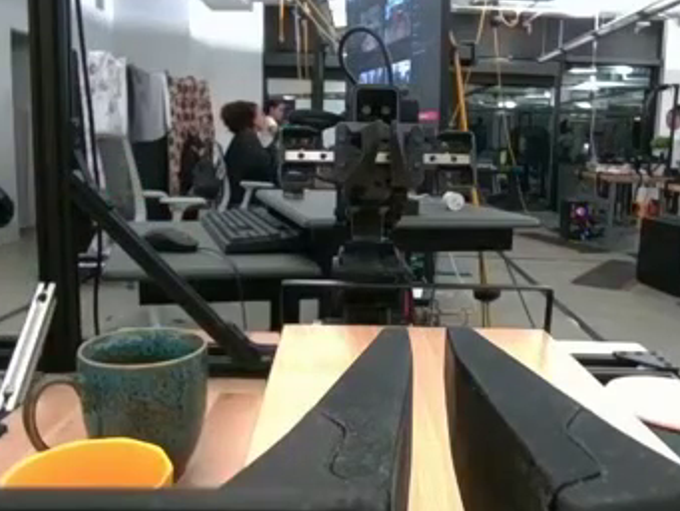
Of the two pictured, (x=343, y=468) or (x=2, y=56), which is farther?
(x=2, y=56)

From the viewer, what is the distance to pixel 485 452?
0.271ft

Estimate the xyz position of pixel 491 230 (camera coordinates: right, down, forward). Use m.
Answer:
(0.299, -0.049, 1.251)

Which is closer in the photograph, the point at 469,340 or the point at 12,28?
the point at 469,340

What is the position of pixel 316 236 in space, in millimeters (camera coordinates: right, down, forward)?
(-40, -33, 1120)

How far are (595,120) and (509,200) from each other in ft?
3.29

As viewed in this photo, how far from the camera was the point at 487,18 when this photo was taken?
17.635ft

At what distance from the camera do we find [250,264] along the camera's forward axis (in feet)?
3.73

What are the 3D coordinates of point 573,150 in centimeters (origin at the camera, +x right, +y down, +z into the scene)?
(205.3, -92.0, 552.6)

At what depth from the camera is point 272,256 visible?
3.834 ft

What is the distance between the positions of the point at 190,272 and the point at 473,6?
188.64 inches

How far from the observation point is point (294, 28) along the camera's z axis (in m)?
4.99

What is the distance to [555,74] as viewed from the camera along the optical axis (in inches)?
214.32

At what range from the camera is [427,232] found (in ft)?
4.01

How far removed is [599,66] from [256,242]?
5.05 meters

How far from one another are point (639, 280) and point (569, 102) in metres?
1.64

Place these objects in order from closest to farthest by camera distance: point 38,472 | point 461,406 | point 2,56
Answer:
point 461,406 → point 38,472 → point 2,56

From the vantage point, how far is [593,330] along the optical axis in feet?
12.76

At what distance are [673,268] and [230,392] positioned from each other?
462.0cm

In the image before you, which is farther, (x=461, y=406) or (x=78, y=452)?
(x=78, y=452)

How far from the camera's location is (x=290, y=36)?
5.04 meters

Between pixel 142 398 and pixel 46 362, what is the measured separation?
332 mm

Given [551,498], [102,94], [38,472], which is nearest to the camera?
[551,498]
